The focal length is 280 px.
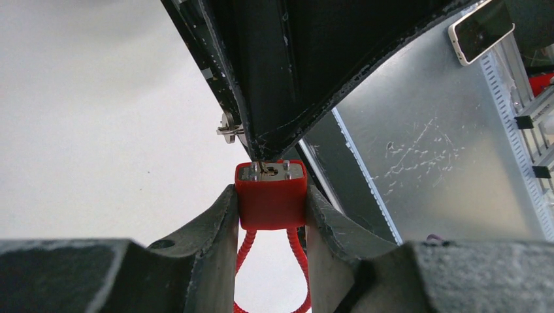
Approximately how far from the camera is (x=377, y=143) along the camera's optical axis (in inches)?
17.72

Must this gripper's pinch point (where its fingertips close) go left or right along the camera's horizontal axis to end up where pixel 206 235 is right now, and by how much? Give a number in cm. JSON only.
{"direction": "left", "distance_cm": 1.9}

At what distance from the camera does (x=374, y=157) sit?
0.448m

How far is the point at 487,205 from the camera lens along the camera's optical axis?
0.556m

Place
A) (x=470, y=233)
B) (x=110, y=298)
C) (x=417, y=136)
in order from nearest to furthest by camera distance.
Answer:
(x=110, y=298), (x=417, y=136), (x=470, y=233)

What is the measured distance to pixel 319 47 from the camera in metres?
0.086

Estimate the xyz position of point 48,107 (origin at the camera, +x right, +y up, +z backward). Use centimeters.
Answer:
(-24.7, 5.3, -29.7)

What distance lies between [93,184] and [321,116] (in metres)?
0.312

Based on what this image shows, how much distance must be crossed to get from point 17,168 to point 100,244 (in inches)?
13.98

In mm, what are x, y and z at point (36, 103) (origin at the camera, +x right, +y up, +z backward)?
(-256, 57, -294)

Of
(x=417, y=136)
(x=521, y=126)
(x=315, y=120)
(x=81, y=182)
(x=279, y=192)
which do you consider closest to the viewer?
(x=315, y=120)

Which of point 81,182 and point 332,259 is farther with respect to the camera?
point 81,182

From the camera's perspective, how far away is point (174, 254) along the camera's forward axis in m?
0.061

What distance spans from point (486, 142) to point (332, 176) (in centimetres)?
36.0

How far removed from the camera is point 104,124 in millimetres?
317

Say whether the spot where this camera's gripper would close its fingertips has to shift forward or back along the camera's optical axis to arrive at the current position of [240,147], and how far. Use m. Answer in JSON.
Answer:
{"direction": "forward", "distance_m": 0.227}

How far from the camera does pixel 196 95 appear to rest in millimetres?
354

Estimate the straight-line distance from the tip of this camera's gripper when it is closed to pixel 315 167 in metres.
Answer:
0.269

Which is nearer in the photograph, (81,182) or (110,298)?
(110,298)

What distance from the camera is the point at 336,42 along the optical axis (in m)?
0.084

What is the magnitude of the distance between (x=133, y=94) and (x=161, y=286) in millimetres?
327

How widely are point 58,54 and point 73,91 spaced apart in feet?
0.135

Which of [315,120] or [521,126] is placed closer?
[315,120]

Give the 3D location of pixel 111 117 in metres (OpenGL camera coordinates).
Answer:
(-0.192, 0.046, -0.319)

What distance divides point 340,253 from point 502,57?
69.7 centimetres

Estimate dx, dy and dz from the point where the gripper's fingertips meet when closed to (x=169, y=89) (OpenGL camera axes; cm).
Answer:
(-13.1, 10.0, -19.2)

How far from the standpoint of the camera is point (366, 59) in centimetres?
8.3
